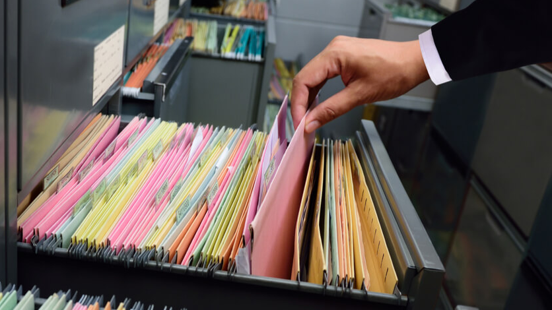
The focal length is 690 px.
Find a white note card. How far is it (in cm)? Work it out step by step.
Position in the image: (107, 63)
Edge pixels: (94, 105), (121, 25)
Apparent span = sqrt((121 - 94)^2 + (105 - 25)^2) = 84 px
True span: about 12.9 cm
Distance from the camera = focal length * true span / apparent span = 690 * 12.9 / 84 = 106.0 cm
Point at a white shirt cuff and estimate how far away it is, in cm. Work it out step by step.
Position in the image: (432, 59)
Edge pixels: (422, 31), (442, 84)
Apparent span = sqrt((442 - 422)^2 + (84 - 31)^2) = 57 px
True span: about 8.0 cm
Distance from the camera = focal length * true span / apparent span = 690 * 8.0 / 57 = 96.8 cm
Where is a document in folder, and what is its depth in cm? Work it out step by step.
Position in the image: (282, 210)
Edge pixels: (265, 276), (313, 102)
Apparent span = sqrt((313 - 265)^2 + (276 - 102)^2) = 180 px
True span: about 22.5 cm
Distance from the camera = focal length * true span / apparent span = 690 * 22.5 / 180 = 86.2 cm
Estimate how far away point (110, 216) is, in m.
0.84
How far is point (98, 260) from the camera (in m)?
0.78
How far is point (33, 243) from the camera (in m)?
0.79
